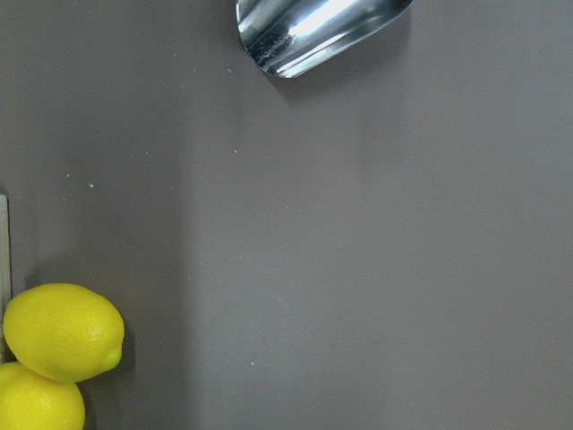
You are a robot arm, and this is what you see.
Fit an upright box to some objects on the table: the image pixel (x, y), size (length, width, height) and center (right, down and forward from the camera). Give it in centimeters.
- yellow lemon: [59, 331], [8.1, 6.3, 5.9], [-16.4, 8.4, 31.9] cm

